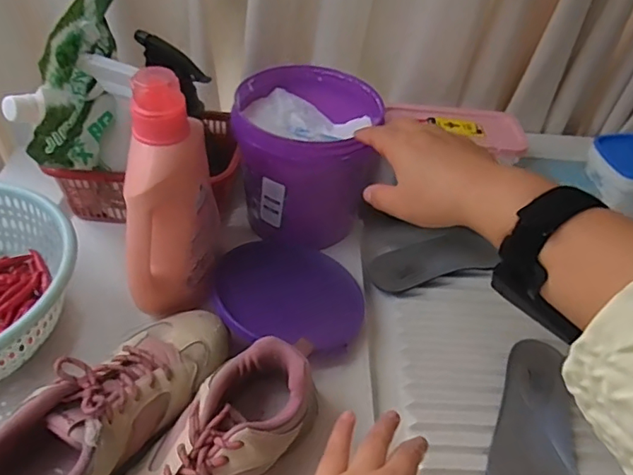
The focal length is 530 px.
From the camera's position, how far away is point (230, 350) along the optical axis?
50.5cm

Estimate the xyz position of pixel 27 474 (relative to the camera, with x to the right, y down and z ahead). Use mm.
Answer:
(-208, 171, 382)

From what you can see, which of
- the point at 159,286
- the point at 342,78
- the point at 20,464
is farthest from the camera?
the point at 342,78

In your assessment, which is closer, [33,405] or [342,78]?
[33,405]

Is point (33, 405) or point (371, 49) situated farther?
point (371, 49)

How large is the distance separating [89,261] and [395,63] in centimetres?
46.9

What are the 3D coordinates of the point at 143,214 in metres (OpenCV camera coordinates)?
(-0.147, -0.020, 0.449)

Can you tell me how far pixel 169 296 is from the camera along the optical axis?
502 millimetres

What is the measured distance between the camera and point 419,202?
0.365 meters

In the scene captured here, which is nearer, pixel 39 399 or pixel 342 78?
pixel 39 399

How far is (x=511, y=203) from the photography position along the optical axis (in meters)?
0.324

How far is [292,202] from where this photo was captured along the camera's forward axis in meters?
0.588

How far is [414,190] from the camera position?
36.8 cm

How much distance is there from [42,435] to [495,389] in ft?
1.326

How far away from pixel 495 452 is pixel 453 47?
491 mm

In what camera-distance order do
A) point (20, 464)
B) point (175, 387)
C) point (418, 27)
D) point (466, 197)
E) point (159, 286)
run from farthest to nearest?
1. point (418, 27)
2. point (159, 286)
3. point (175, 387)
4. point (20, 464)
5. point (466, 197)

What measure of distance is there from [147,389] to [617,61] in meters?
0.714

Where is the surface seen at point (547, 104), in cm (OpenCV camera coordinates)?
(33.2, -19.1, 75.5)

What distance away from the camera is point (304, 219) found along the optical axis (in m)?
0.605

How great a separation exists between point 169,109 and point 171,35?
0.306 m

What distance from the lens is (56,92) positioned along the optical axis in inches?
19.23

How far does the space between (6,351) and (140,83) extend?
243 millimetres

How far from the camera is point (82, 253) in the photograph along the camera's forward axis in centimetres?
62.8
